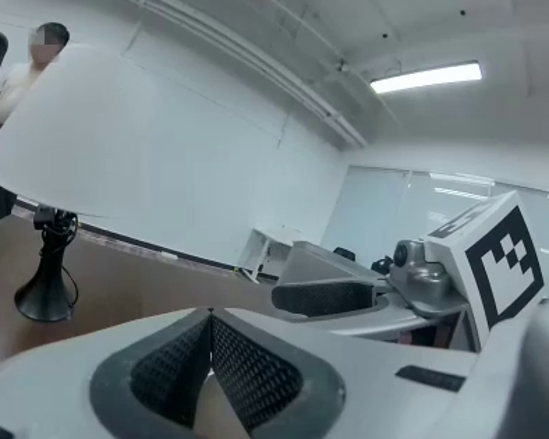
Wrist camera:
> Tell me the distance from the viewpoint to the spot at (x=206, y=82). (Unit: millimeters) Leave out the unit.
2263
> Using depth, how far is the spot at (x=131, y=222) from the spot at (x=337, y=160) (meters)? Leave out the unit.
3.500
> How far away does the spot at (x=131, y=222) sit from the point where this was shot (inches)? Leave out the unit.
83.4
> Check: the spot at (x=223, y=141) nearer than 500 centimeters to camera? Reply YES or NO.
YES.
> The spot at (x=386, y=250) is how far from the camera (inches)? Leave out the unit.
112.5
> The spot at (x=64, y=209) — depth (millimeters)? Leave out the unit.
116
